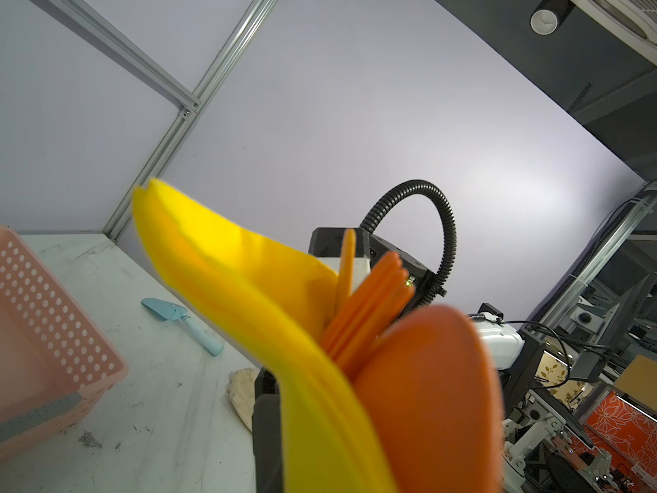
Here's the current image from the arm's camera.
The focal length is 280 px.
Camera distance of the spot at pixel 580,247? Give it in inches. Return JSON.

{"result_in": 26.5}

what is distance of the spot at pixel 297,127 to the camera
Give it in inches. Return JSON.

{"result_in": 28.4}

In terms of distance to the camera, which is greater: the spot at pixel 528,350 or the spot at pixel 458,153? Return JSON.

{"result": "spot at pixel 458,153"}

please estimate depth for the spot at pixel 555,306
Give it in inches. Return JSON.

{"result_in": 26.4}

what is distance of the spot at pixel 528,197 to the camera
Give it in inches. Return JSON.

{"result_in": 26.7}

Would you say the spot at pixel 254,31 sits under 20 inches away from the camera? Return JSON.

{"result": false}

